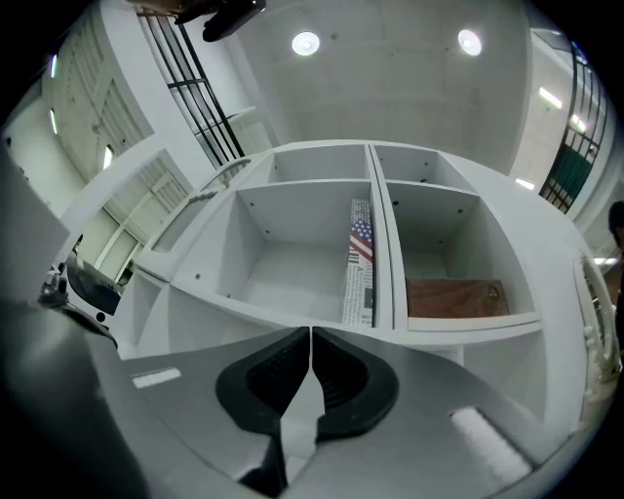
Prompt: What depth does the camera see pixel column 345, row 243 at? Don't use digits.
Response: Fifty centimetres

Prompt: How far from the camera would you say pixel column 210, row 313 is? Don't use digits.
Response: Thirty-four centimetres

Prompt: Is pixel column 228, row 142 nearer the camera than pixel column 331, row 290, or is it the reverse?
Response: Pixel column 331, row 290

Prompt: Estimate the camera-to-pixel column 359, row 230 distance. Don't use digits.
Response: Twenty-five centimetres

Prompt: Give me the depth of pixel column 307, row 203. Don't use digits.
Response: Forty centimetres

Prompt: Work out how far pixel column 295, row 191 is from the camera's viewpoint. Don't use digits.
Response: Thirty-eight centimetres

